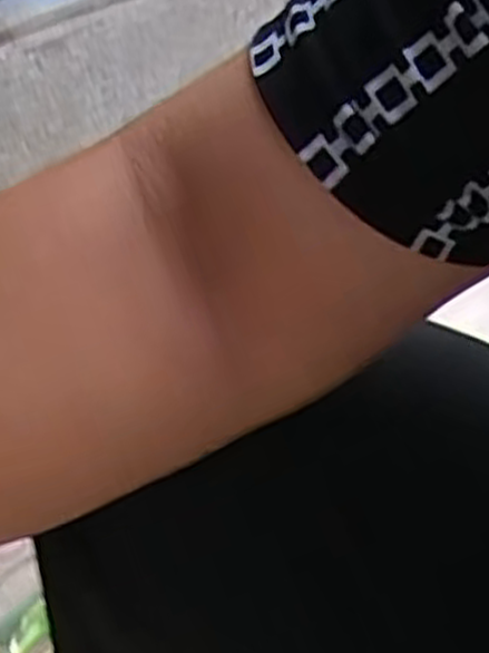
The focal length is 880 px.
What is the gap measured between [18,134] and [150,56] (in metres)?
0.133

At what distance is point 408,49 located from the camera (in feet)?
0.647

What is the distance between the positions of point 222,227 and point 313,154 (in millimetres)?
30

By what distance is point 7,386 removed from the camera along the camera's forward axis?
0.749 ft

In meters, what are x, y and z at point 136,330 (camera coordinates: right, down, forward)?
(-0.029, 0.001, 0.231)

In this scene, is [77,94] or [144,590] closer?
[144,590]

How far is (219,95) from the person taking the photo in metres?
0.228

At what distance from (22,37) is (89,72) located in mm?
65

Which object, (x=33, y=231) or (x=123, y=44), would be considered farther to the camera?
(x=123, y=44)

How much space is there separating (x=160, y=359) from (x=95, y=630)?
8.43 inches

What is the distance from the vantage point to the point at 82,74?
0.631 m

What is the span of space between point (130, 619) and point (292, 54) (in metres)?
0.282

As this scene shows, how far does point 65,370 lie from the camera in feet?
0.756

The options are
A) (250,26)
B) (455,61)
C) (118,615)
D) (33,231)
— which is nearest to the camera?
(455,61)

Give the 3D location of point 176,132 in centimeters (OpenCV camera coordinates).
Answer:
(-1.8, -5.1, 23.3)

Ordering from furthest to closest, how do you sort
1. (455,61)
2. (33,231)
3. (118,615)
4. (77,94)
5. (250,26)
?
(250,26), (77,94), (118,615), (33,231), (455,61)

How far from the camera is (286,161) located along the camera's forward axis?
21.2 centimetres

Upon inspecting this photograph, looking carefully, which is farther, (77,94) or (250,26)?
(250,26)

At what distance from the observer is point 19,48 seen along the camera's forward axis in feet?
1.907

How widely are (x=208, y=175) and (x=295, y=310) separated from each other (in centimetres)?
4.1

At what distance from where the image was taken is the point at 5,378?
0.227 metres

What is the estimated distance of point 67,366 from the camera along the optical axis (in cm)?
23.0

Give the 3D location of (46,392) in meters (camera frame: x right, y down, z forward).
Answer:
(-0.054, 0.018, 0.231)
